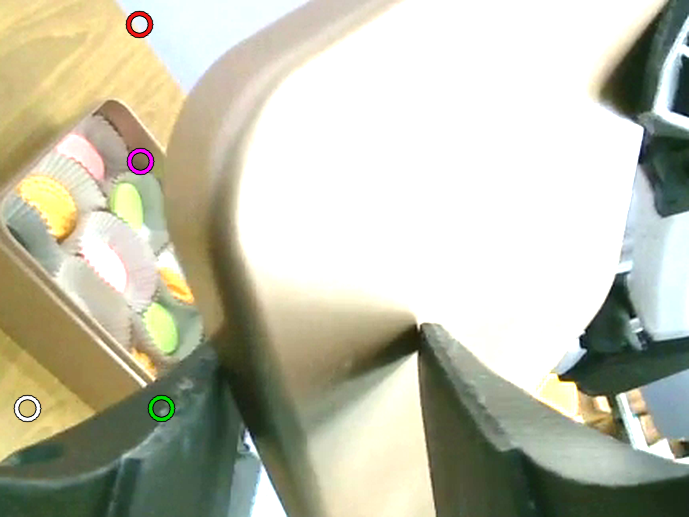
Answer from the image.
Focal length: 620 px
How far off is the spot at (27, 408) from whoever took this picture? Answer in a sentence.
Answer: Looking through the camera, the spot at (27, 408) is about 38.2 centimetres away.
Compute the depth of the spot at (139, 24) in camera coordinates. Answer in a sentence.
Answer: From the viewpoint of this photo, the spot at (139, 24) is 69.9 centimetres away.
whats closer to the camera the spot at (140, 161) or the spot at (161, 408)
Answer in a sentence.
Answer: Comparing how far the spot at (140, 161) and the spot at (161, 408) are from the camera, the nearer is the spot at (161, 408).
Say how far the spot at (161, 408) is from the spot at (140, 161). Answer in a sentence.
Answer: A string stretched from the spot at (161, 408) to the spot at (140, 161) would measure 46.3 centimetres.
